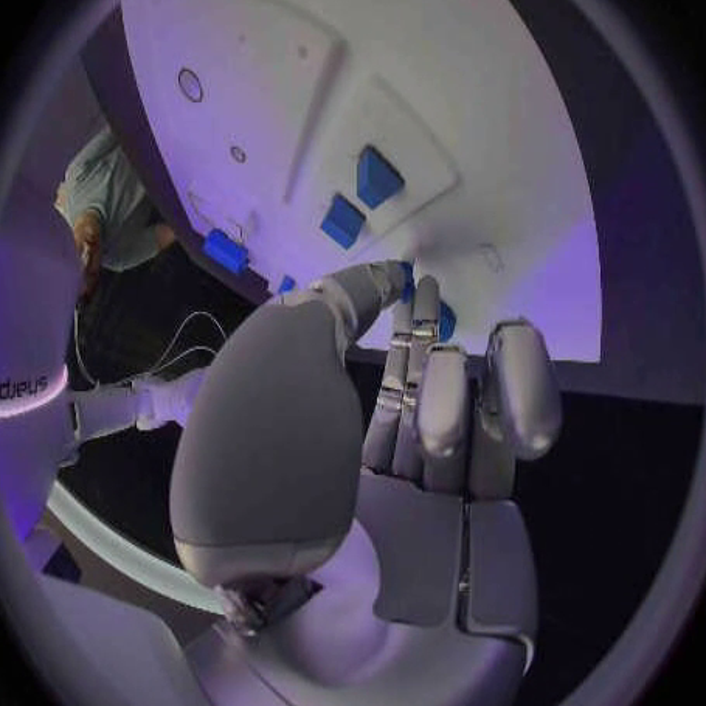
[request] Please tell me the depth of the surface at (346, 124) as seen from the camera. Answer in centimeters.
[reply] Maybe 7.5 cm.
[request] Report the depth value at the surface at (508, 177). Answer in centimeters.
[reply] Approximately 6.6 cm.
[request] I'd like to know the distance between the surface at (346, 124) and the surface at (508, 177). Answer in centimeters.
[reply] 7.5 cm
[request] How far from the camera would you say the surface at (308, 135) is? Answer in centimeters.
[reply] Its depth is about 8.9 cm.
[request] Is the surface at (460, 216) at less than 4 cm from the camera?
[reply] Nope.
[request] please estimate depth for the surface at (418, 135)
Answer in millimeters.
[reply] 67 mm, roughly.
